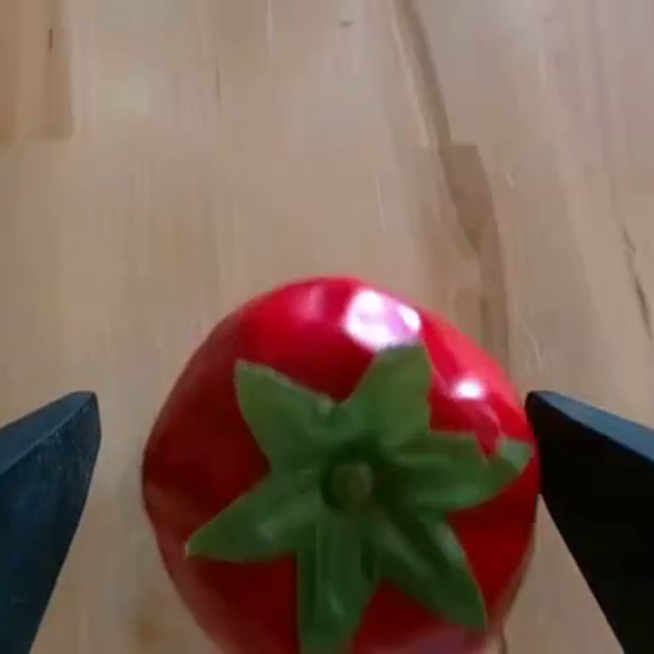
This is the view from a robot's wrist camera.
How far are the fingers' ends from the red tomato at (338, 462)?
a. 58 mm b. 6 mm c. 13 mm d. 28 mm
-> d.
